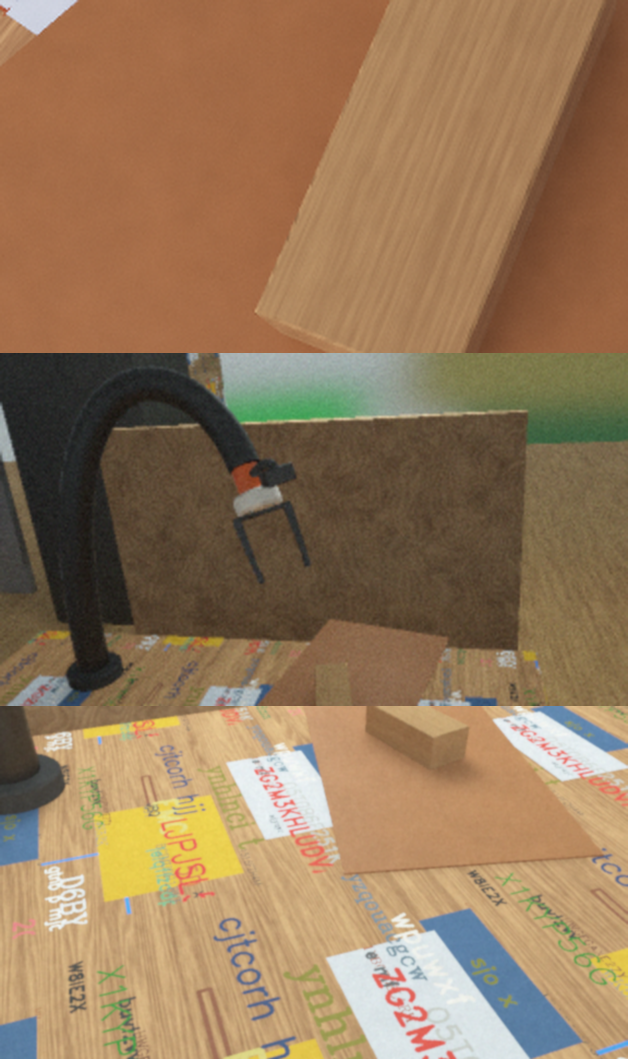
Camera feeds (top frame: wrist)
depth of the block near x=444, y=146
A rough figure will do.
The block near x=444, y=146 sits about 0.29m away.
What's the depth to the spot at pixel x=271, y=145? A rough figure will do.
About 0.34m from the camera.
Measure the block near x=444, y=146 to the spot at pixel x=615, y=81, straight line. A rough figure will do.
approx 0.06m
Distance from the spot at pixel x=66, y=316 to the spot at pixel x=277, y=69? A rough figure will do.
approx 0.09m
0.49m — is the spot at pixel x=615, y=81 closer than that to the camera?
Yes.
